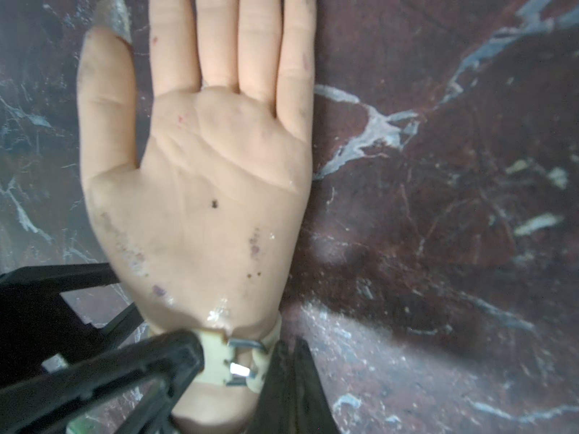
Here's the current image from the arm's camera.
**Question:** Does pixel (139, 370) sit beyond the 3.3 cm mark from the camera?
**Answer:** yes

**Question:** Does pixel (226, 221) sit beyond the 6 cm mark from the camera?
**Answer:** yes

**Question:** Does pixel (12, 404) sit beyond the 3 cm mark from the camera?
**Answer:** yes

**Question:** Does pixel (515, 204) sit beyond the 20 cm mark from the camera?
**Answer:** no

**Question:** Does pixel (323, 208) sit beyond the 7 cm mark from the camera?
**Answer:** yes

